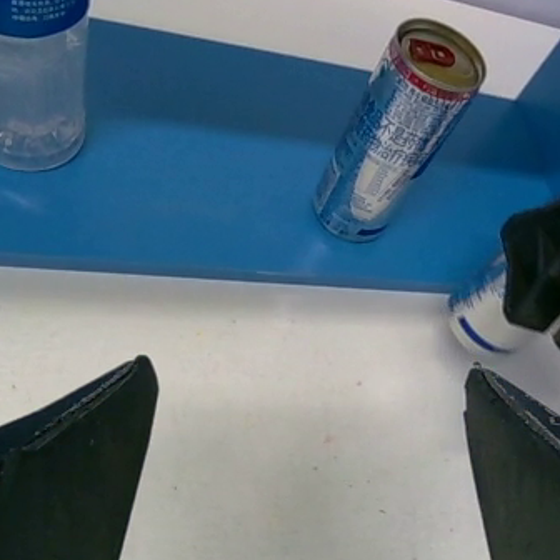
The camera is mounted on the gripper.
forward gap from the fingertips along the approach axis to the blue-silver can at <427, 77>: 208 mm.
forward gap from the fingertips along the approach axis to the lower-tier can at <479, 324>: 146 mm.
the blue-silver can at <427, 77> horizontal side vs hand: Right.
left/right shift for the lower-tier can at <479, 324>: Right by 86 mm.
